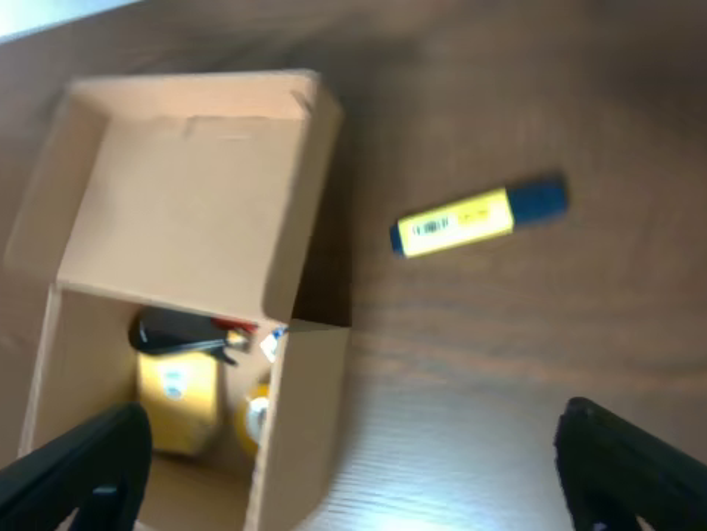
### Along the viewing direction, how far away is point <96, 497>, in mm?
approx. 81 millimeters

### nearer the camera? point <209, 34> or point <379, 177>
point <379, 177>

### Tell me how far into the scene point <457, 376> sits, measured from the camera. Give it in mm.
approx. 325 millimeters

